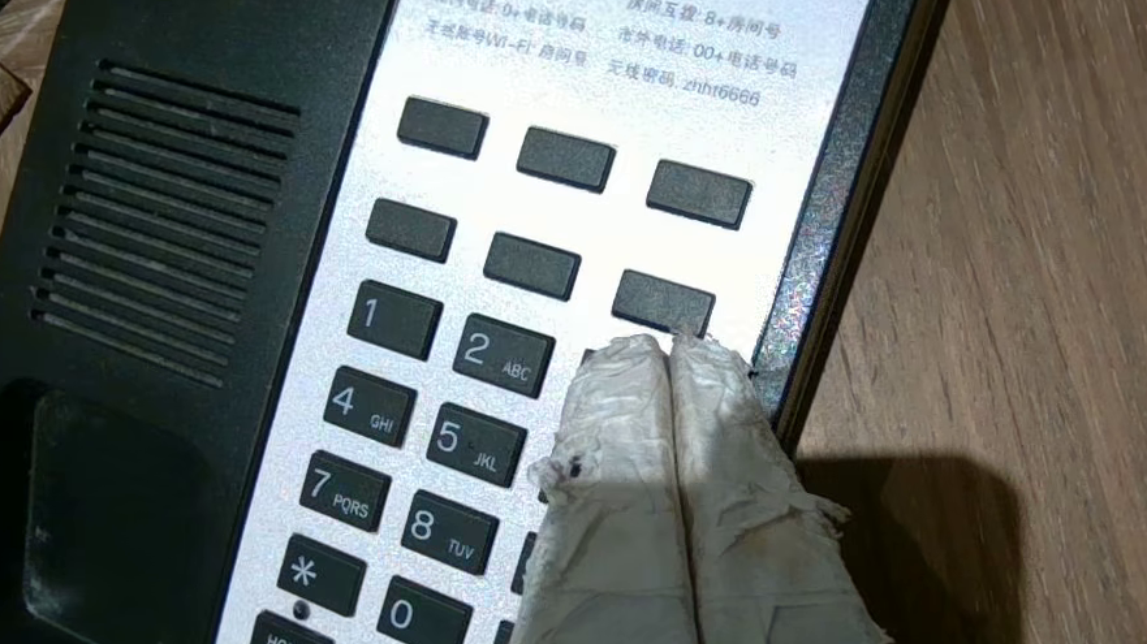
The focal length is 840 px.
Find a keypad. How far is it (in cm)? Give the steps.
Pixel: (504, 353)
Opposite edges: (460, 340), (545, 369)
Span in pixels = sqrt((545 - 460)^2 + (369 - 340)^2) = 90 px
Physical span ≈ 1.4 cm
Depth = focal length * physical span / span in pixels = 840 * 1.4 / 90 = 13.1 cm
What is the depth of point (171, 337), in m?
0.14
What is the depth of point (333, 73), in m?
0.13
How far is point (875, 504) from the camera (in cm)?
15.9
